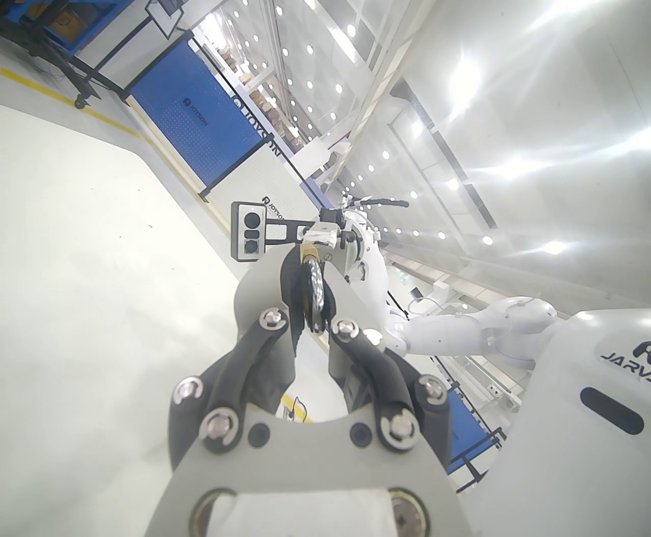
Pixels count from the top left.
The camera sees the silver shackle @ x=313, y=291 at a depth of 0.11 m.
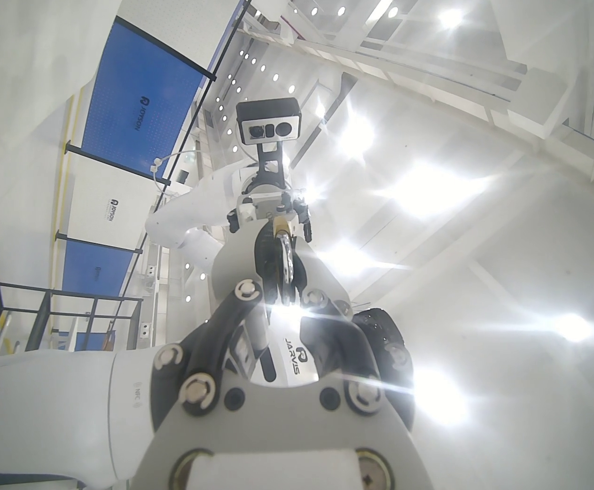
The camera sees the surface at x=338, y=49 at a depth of 4.79 m.
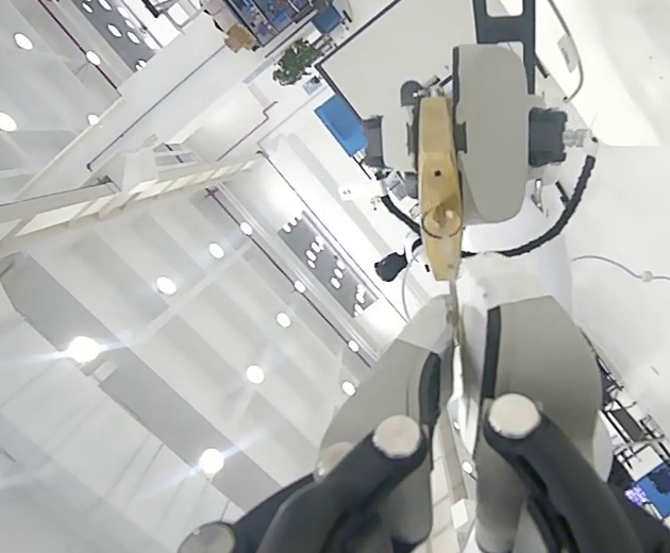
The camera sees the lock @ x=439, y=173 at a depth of 0.15 m.
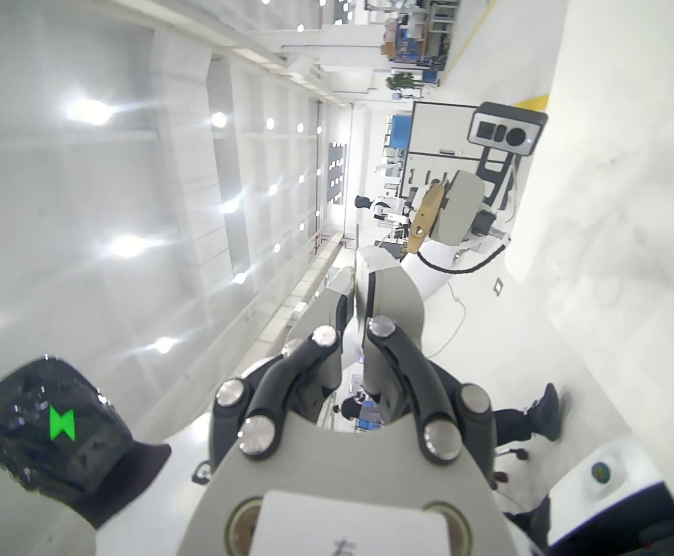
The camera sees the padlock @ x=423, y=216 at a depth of 0.20 m.
